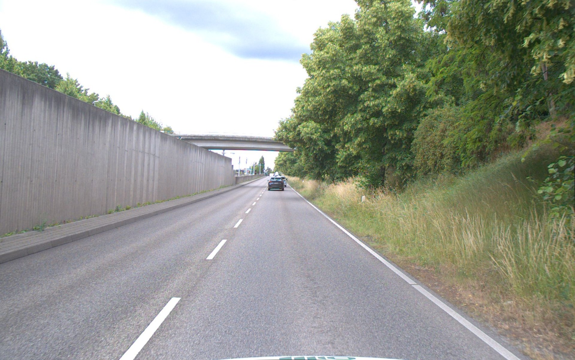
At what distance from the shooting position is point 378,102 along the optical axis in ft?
63.1

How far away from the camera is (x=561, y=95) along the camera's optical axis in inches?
265

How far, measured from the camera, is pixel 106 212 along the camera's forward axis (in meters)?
16.3

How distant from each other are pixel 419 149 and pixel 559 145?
11069 mm

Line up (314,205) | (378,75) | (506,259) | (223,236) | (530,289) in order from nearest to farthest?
(530,289) → (506,259) → (223,236) → (378,75) → (314,205)

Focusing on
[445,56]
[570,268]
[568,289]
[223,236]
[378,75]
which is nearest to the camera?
[568,289]

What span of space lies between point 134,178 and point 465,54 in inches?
542

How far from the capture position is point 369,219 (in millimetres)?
16338

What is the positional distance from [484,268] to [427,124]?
34.5ft

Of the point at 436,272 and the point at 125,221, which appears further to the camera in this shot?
the point at 125,221

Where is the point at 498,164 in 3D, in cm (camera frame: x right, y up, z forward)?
(549, 32, 1285)

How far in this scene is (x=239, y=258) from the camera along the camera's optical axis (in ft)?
30.7

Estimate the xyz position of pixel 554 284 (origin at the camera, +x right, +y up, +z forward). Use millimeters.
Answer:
(3019, -1177, 5570)

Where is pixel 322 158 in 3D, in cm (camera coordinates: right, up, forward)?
(206, 122, 3323)

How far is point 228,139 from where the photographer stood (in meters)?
64.5

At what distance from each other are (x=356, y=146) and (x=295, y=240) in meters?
8.20

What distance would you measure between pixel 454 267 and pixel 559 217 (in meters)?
2.10

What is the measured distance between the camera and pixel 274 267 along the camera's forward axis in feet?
28.1

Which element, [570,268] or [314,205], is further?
[314,205]

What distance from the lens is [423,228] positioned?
39.1ft

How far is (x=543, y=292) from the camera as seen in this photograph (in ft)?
19.5

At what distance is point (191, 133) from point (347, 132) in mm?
46756

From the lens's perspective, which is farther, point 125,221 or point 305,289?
point 125,221
